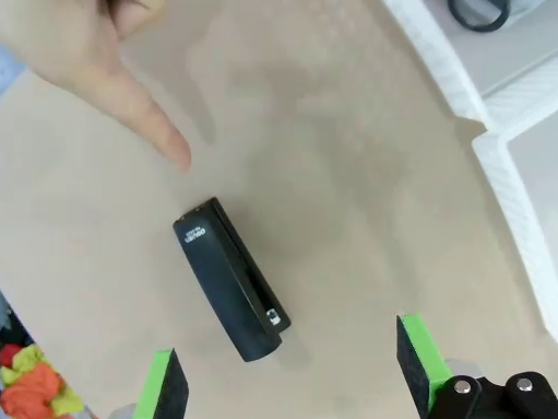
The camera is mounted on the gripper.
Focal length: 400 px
the stapler located at 232,280 observed depth:
25.2 centimeters
distance between the stapler located at 232,280 and the point at 344,182:
10.9 centimeters
the point at 475,395 z-depth:
8.4 centimeters
the point at 344,182 camera range:
28.9 centimeters
